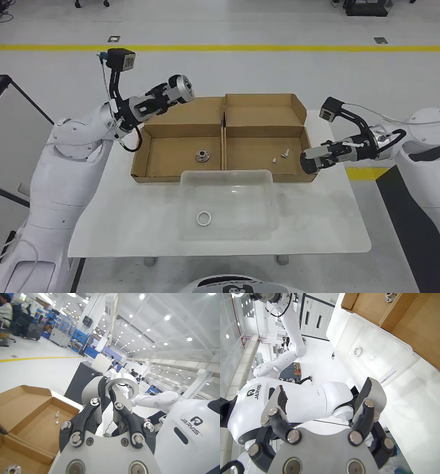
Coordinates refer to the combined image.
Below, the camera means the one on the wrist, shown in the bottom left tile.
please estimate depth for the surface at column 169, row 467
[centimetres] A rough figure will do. 28 centimetres
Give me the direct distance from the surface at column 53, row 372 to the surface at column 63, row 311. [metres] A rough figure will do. 6.18 metres
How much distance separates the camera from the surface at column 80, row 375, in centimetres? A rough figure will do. 127 centimetres
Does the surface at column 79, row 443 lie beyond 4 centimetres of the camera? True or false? true
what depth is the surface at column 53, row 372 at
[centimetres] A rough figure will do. 235 centimetres
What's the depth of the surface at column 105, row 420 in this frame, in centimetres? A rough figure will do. 185 centimetres
